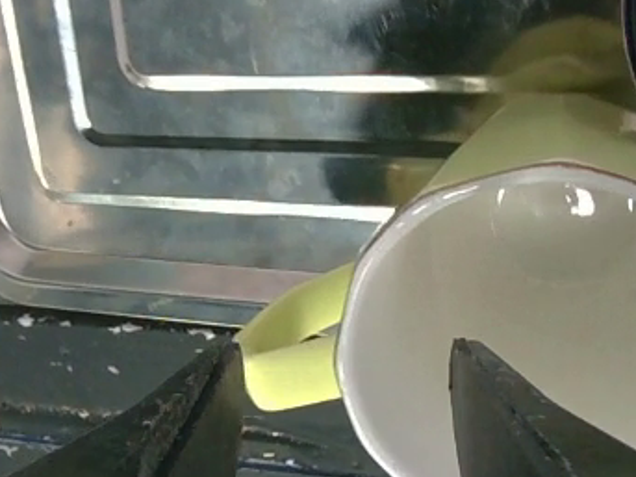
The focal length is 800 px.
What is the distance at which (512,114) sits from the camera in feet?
0.711

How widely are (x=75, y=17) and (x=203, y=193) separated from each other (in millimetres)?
75

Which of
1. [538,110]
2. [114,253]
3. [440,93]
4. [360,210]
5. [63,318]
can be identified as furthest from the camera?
[63,318]

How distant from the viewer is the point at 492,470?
105 mm

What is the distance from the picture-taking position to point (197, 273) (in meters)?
0.304

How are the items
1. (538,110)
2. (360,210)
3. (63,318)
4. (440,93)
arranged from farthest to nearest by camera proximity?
(63,318) > (360,210) > (440,93) > (538,110)

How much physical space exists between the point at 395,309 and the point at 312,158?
121 mm

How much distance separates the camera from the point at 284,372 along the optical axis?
0.184 meters

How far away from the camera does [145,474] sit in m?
0.085

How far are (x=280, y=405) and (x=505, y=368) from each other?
0.257ft

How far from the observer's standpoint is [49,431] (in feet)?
1.186

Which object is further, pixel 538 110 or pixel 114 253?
pixel 114 253

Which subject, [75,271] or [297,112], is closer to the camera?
[297,112]

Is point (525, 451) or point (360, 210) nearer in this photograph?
point (525, 451)

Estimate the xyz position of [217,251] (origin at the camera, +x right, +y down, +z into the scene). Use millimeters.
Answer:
(-37, 5, 300)

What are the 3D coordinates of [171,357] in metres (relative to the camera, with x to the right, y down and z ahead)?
(-0.059, 0.048, 0.324)

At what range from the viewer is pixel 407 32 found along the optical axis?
24.9 cm

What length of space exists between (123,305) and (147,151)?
6.3cm

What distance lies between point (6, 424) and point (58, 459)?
30.5 cm

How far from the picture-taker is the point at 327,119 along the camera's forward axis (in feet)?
0.879

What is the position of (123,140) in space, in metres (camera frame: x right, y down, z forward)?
(-0.070, -0.035, 0.295)

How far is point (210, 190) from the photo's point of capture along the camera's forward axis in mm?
292

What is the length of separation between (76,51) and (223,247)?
8.7 centimetres
